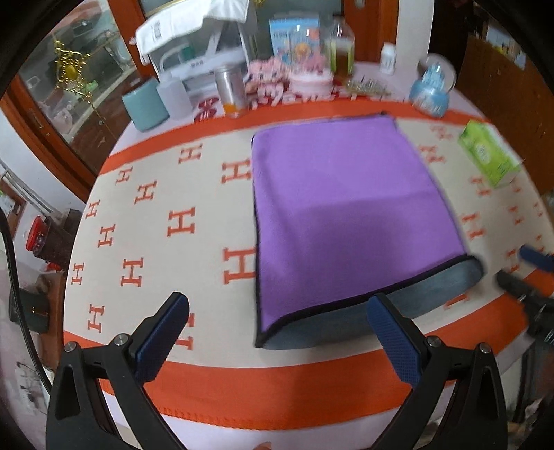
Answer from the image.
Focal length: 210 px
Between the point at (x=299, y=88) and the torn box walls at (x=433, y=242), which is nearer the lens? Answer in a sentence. The camera can't see the torn box walls from here.
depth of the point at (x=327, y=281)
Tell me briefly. It's 21.9 centimeters away.
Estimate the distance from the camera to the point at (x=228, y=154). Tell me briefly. Somewhere near 33.4 centimeters.
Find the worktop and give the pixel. (x=277, y=380)
